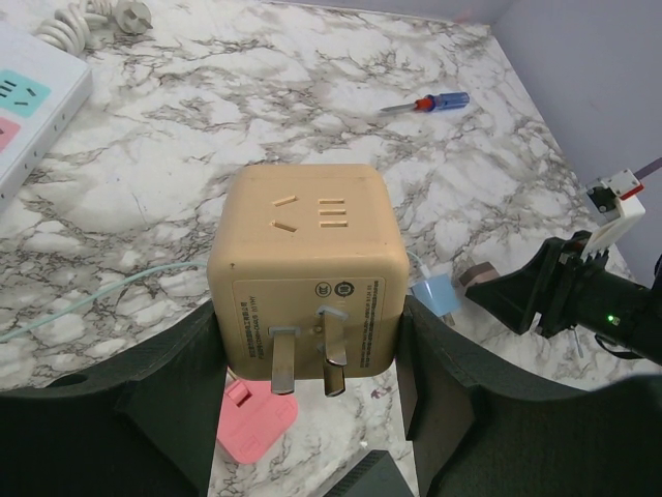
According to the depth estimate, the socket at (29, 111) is 12.1 inches from the camera.
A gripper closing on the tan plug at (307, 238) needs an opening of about 2.1 inches.
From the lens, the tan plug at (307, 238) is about 4.4 inches away.
